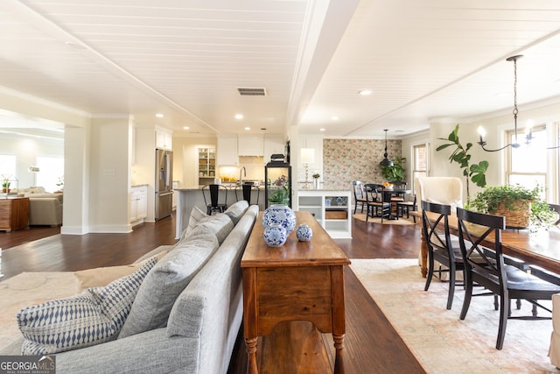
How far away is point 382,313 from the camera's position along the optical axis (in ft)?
7.91

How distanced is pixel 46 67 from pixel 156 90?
1.22 metres

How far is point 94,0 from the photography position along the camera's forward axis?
1.91 m

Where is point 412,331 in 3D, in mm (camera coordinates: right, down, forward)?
(1041, 1134, 2119)

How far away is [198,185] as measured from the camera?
911 cm

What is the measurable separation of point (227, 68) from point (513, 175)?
18.2 ft

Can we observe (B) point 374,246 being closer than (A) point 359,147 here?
Yes

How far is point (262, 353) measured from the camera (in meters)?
1.82

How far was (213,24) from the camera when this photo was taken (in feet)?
7.25

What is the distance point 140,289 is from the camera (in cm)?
105

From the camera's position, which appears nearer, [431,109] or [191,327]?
[191,327]

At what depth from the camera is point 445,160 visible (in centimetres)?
607

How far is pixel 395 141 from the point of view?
929 centimetres

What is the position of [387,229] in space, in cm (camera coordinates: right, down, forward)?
(237, 95, 596)

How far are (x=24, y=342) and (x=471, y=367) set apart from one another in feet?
7.62

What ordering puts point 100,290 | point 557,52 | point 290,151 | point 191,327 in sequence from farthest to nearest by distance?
point 290,151
point 557,52
point 100,290
point 191,327

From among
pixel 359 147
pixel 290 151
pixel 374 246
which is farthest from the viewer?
pixel 359 147

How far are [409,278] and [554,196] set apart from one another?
334 cm

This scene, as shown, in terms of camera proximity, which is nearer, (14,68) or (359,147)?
(14,68)

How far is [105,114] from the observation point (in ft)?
18.2

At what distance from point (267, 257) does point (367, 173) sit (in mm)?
8498

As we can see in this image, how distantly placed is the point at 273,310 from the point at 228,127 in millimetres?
6246

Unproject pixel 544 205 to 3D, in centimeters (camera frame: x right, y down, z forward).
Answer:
(216, 15, 220)
